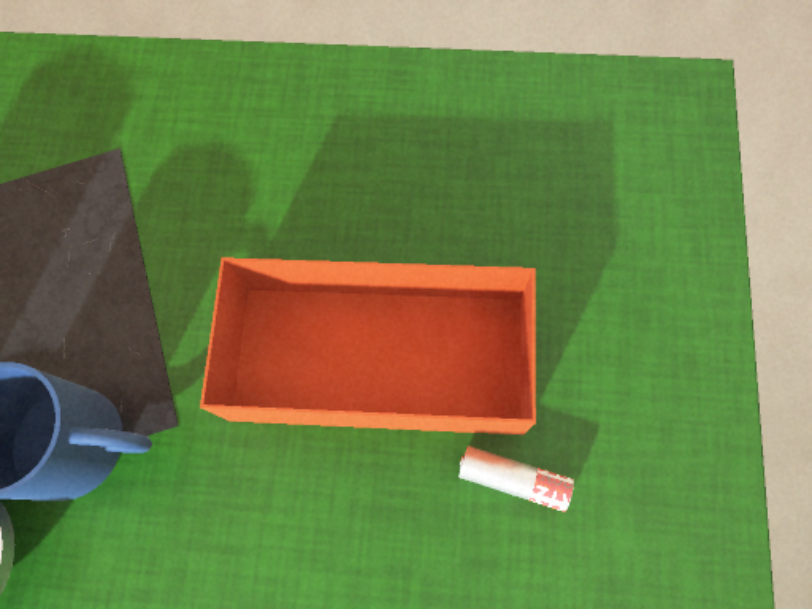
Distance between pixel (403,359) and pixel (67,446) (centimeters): 21.4 cm
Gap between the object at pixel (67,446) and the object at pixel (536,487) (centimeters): 19.4 cm
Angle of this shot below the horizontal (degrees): 72°
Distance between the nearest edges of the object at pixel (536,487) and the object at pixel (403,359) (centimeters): 1.0 cm
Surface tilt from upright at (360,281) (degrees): 0°
